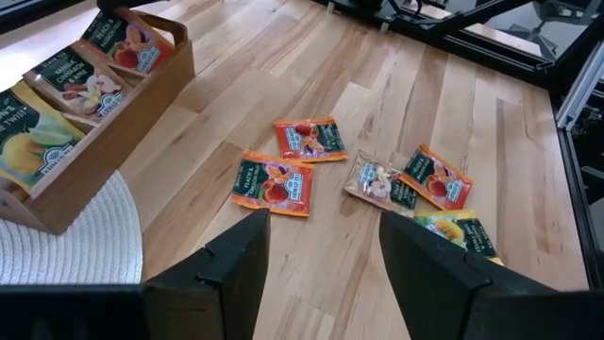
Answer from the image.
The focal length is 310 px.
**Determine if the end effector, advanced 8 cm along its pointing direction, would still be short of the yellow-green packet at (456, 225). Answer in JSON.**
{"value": true}

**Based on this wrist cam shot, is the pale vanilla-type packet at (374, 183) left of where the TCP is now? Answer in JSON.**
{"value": false}

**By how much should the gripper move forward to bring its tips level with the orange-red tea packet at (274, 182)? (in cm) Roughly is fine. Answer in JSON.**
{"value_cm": 19}

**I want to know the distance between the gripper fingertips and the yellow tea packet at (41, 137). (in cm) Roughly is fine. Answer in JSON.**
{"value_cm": 26}

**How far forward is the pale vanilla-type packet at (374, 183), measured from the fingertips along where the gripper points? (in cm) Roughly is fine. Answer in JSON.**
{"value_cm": 21}

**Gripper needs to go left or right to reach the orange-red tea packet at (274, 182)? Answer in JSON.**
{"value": "left"}

